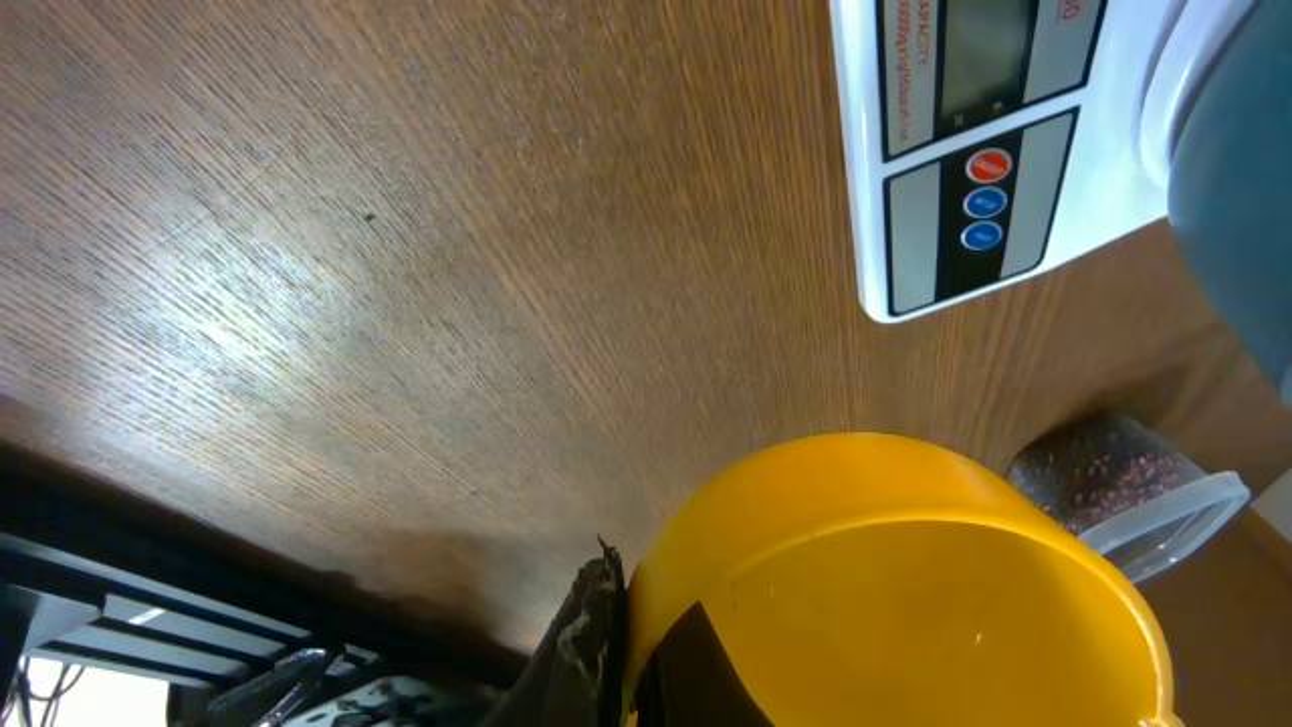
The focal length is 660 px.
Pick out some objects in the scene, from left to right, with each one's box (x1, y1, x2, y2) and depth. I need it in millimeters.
- white digital kitchen scale: [832, 0, 1254, 321]; 187 mm
- clear plastic cup: [1007, 412, 1250, 582]; 385 mm

